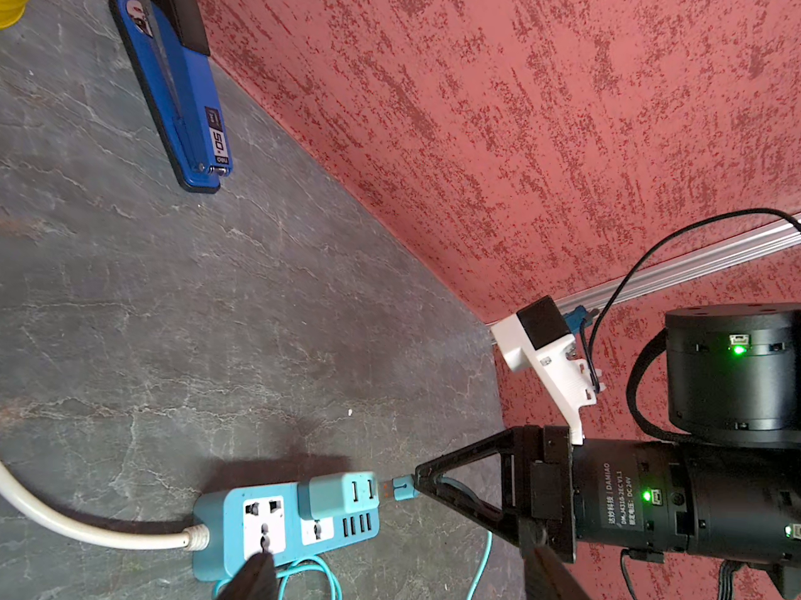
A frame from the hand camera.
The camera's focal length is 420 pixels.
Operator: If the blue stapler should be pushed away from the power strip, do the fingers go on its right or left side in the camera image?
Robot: right
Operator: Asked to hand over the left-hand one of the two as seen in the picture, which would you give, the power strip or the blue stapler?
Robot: the blue stapler
